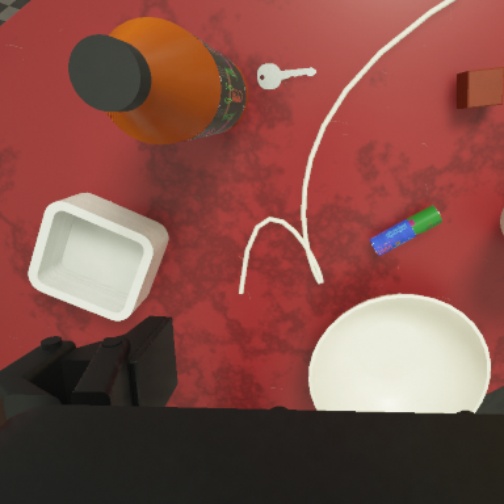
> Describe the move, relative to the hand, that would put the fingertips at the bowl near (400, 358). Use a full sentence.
In gripper coordinates, the offset from the fingertips to the bowl near (400, 358) is 0.075 m right, 0.160 m down and 0.281 m forward.
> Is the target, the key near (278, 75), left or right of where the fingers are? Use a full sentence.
To reach the key near (278, 75), the hand has to go left.
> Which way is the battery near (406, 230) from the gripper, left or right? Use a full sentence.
To center on the battery near (406, 230), the arm must translate right.
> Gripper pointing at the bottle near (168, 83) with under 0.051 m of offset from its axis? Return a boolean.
False
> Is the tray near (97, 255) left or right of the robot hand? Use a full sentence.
The lateral correction needed for the tray near (97, 255) is to the left.
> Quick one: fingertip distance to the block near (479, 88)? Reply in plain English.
Straight-line range from the fingertips to the block near (479, 88): 0.290 m.
